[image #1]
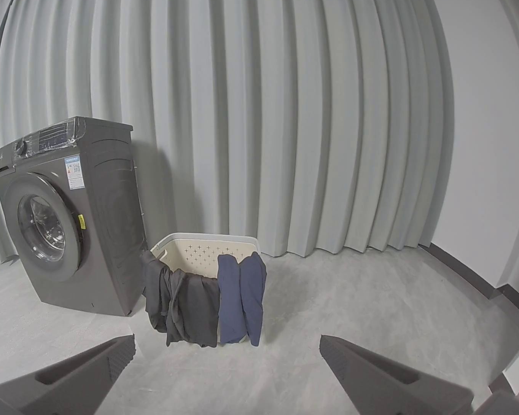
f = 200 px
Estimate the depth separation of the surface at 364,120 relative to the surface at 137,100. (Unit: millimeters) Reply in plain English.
The range offset of the surface at 364,120 beyond the surface at 137,100 is 282 mm.
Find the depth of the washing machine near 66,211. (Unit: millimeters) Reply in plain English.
The washing machine near 66,211 sits 468 mm from the camera.
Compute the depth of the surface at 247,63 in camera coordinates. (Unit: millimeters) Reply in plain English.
The range from the camera to the surface at 247,63 is 938 mm.
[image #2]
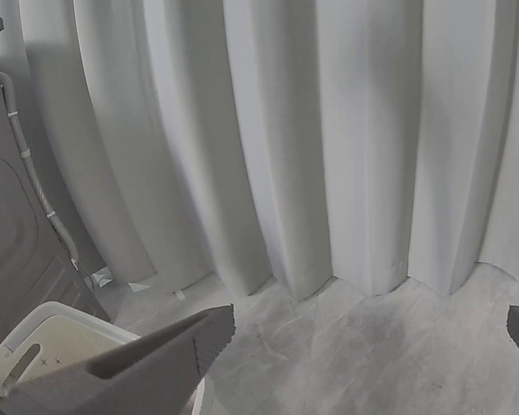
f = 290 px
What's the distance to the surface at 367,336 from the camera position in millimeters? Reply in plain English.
From where the picture was taken, the surface at 367,336 is about 676 mm away.
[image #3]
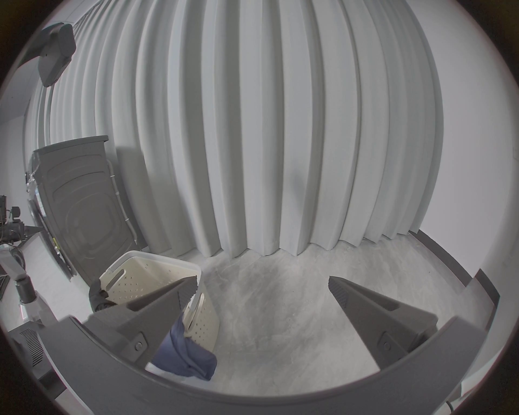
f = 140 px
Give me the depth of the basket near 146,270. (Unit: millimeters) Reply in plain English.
The distance between the camera and the basket near 146,270 comes out to 451 mm.
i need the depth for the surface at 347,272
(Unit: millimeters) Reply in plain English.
The z-distance from the camera to the surface at 347,272 is 714 mm.
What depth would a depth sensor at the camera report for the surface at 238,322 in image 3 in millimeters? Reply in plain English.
From the lens, the surface at 238,322 in image 3 is about 510 mm away.
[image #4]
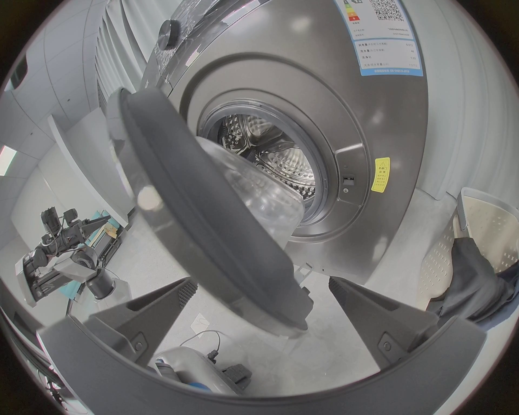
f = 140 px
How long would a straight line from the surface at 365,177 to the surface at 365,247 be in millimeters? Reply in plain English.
The segment joining the surface at 365,177 and the surface at 365,247 has a length of 184 mm.
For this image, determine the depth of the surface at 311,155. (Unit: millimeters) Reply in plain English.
The image puts the surface at 311,155 at a depth of 197 mm.
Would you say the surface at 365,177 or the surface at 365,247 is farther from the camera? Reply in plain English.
Seen from the camera, of the surface at 365,177 and the surface at 365,247 the further one is the surface at 365,247.
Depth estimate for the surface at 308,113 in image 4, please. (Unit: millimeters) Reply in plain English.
The distance from the camera to the surface at 308,113 in image 4 is 155 mm.
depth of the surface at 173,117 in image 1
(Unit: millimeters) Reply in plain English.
The distance between the camera and the surface at 173,117 in image 1 comes out to 953 mm.
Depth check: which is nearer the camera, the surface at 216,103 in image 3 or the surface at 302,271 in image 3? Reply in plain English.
Comparing the surface at 216,103 in image 3 with the surface at 302,271 in image 3, the nearer to the camera is the surface at 216,103 in image 3.
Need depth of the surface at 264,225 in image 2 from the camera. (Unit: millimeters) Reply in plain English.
In camera coordinates, the surface at 264,225 in image 2 has a depth of 756 mm.
